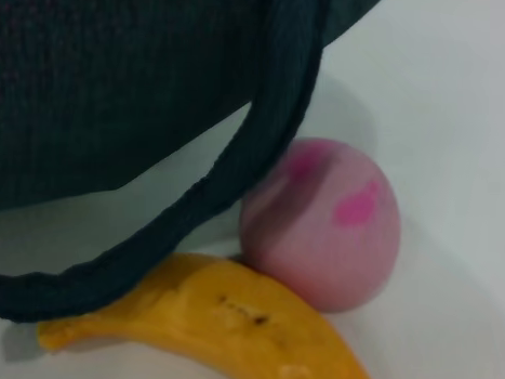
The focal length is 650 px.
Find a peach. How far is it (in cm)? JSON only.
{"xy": [324, 230], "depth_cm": 23.1}
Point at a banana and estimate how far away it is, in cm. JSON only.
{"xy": [287, 369], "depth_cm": 20.6}
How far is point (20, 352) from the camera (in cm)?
22.7
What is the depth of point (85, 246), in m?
0.255
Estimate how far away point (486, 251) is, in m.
0.284
